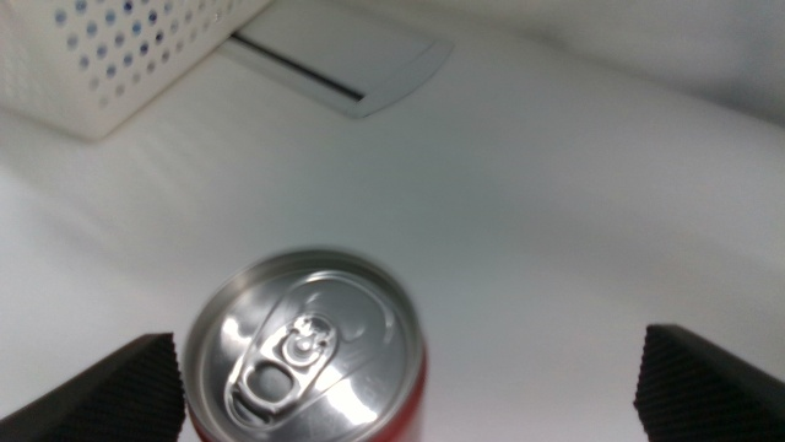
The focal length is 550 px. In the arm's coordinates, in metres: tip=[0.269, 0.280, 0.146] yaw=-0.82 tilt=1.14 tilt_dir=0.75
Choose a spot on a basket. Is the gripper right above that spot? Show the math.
Basket: at (93, 53)
Going straight down, the gripper lands: below the image
Offset right in the image: about -0.195 m
Offset up in the image: about 0.263 m
Image right, in the arm's axes = (cos(yaw), sin(yaw)) = (cos(-0.82), sin(-0.82)) = (0.682, -0.731)
Image up, in the arm's axes = (-sin(yaw), cos(yaw)) = (0.731, 0.682)
Move = offset right * image right + offset up * image up = -0.195 * (0.682, -0.731) + 0.263 * (0.731, 0.682) = (0.059, 0.322) m
Target = tip + move = (0.269, 0.280) + (0.059, 0.322) = (0.328, 0.602) m
Distance to move = sqrt(0.059^2 + 0.322^2) = 0.327 m
Lined up (within 0.02 m)? 0.327 >= 0.02, so no
